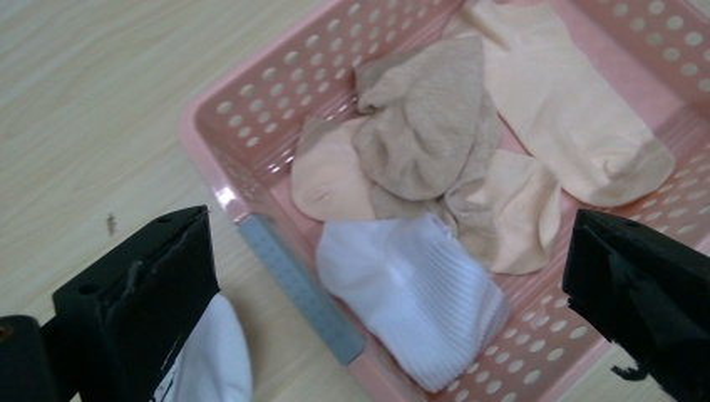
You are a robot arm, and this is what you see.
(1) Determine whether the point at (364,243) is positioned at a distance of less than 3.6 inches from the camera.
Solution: no
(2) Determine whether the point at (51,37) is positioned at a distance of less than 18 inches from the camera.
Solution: yes
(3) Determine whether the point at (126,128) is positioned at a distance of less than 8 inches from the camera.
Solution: no
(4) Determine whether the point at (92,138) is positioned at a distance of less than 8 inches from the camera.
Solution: no
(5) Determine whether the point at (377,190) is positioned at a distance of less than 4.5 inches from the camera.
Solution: no
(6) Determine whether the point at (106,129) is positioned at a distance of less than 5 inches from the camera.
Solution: no
